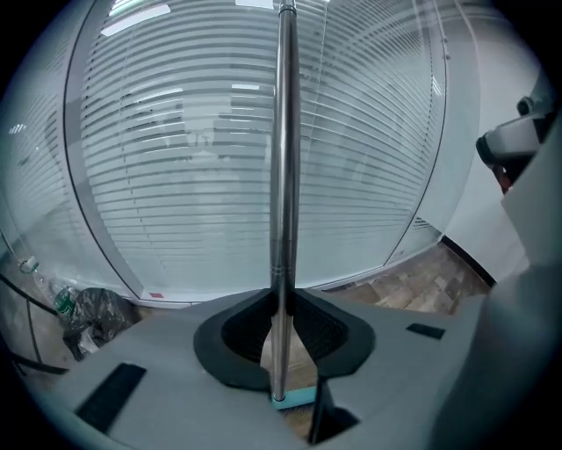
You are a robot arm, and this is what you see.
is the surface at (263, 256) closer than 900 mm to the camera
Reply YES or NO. YES.
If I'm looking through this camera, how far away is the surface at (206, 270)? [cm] 35 cm.
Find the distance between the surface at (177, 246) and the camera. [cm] 29 cm.
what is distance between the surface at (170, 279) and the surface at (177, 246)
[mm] 157 mm.
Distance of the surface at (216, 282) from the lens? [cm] 38 cm.
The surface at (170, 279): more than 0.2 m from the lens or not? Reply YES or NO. YES.
